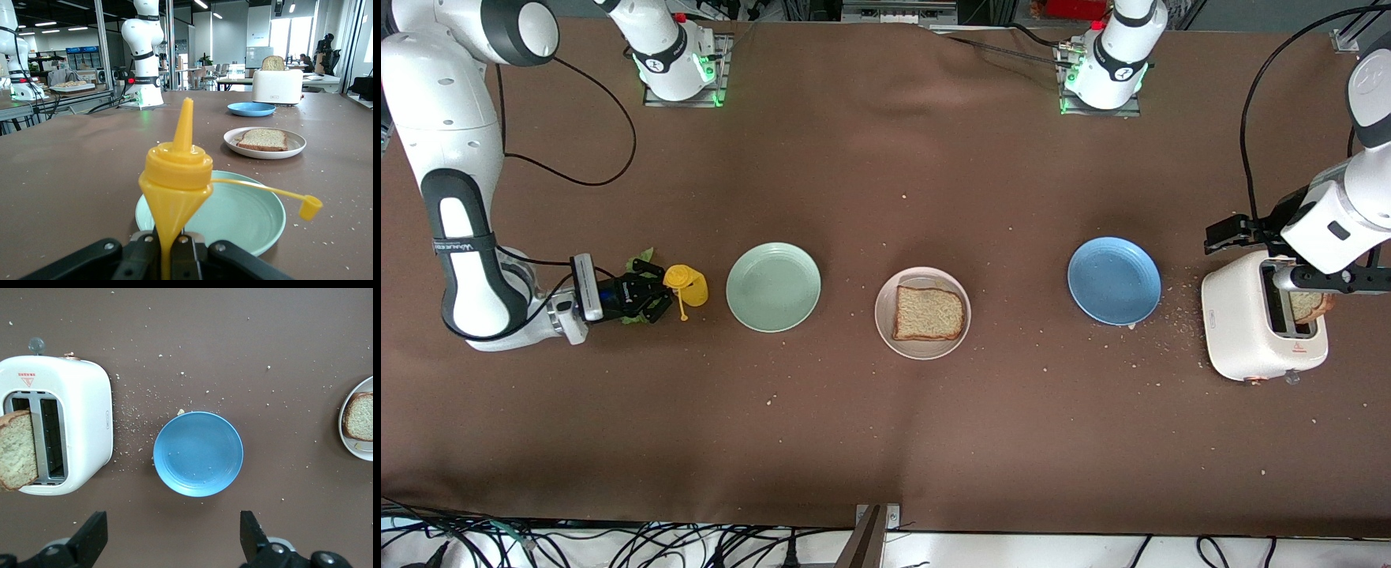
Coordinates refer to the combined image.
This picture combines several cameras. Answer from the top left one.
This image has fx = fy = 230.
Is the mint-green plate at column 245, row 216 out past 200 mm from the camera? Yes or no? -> Yes.
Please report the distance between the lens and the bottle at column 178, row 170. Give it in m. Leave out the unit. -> 0.118
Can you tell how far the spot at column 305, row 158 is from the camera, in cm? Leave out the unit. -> 50.8
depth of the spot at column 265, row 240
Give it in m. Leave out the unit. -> 0.258
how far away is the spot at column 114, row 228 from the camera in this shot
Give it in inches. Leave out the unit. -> 12.1
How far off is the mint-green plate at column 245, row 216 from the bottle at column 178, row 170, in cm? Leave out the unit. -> 23.4
